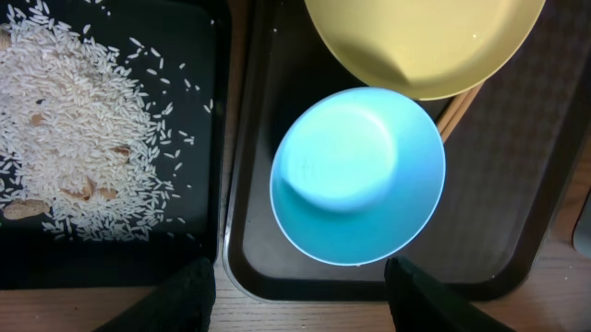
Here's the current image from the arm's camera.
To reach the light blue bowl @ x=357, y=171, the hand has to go right.
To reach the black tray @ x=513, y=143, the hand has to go right.
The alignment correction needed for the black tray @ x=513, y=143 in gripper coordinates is 19.4 cm to the right and 2.6 cm down.
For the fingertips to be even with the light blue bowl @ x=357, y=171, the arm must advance 14.3 cm.
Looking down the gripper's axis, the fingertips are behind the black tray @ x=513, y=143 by 17.8 cm.
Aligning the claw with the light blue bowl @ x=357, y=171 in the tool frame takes 4.8 cm to the right and 3.7 cm down.
